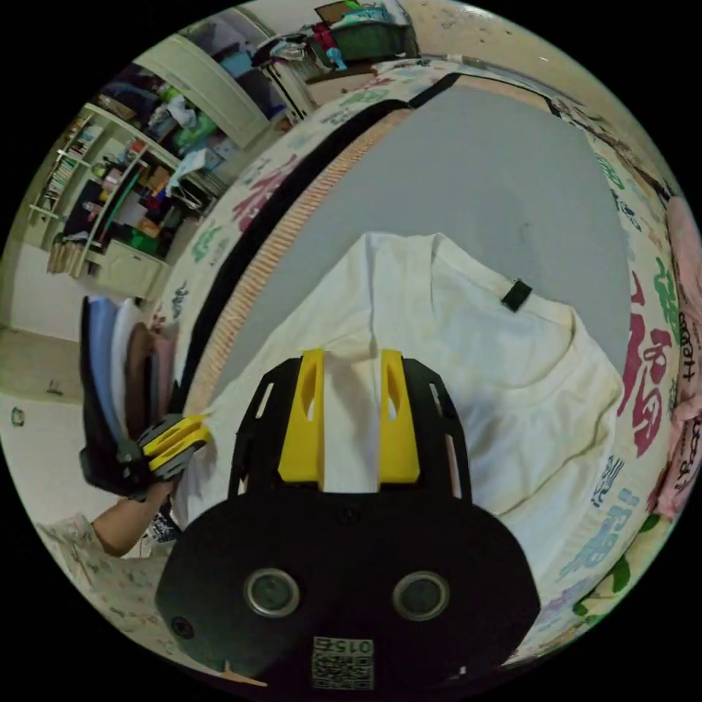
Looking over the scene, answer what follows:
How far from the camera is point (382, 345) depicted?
235 millimetres

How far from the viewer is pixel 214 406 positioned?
32.8cm

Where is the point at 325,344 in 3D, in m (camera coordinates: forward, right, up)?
(0.259, -0.032, 0.018)

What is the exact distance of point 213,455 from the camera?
0.318 meters

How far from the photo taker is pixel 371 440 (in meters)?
0.224

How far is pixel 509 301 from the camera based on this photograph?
191 mm

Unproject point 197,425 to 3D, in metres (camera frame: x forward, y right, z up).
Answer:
(0.320, -0.296, -0.130)

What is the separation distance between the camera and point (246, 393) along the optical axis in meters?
0.300

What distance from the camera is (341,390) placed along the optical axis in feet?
0.804

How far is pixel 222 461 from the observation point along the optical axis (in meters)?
0.306
